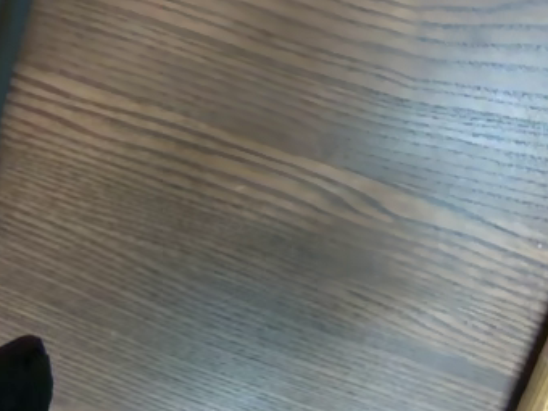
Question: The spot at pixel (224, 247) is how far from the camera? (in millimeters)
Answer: That's 265 mm.

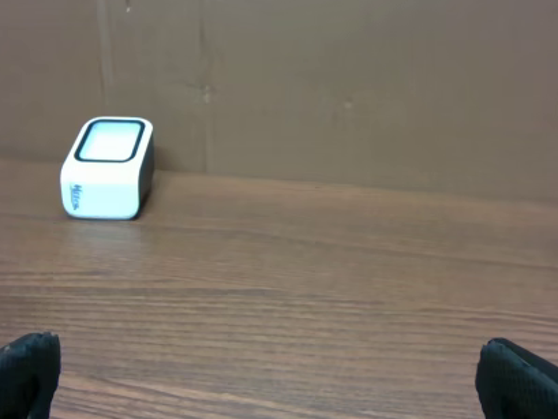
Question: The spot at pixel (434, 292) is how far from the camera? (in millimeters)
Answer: That's 416 mm.

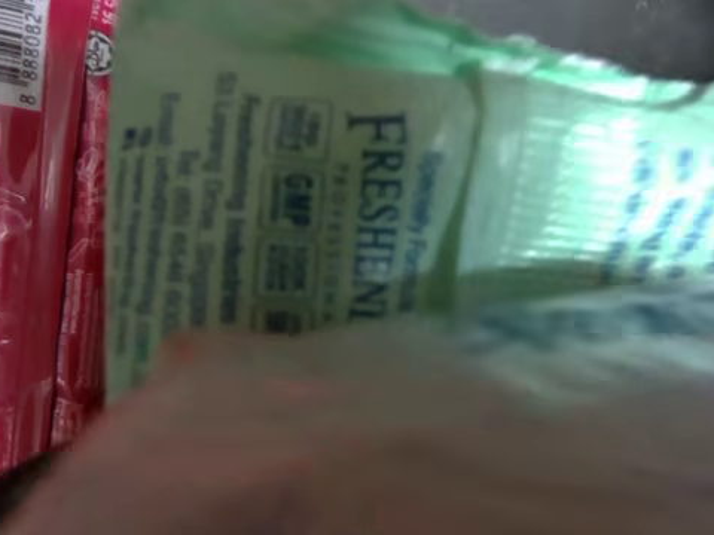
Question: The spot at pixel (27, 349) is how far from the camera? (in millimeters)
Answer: That's 95 mm.

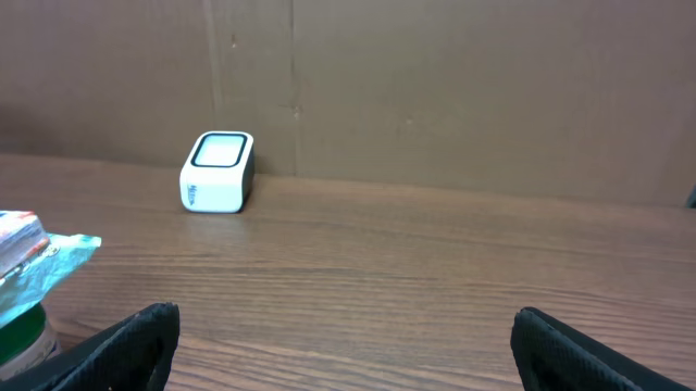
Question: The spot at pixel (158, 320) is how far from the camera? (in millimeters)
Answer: That's 87 mm.

